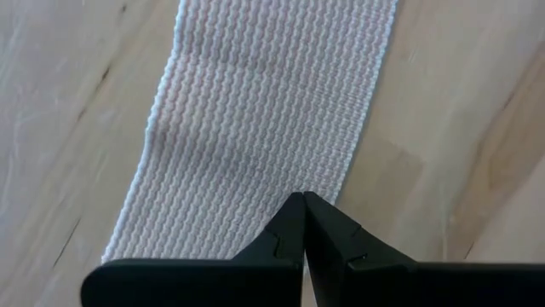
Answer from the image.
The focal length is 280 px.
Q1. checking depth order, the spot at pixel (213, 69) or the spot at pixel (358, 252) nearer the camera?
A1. spot at pixel (358, 252)

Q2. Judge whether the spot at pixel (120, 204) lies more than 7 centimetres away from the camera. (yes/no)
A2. Yes.

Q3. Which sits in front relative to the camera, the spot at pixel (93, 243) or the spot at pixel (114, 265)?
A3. spot at pixel (114, 265)

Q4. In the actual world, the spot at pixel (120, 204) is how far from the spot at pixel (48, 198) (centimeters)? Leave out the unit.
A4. 2.5

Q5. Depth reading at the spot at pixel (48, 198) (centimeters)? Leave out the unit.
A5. 9.7

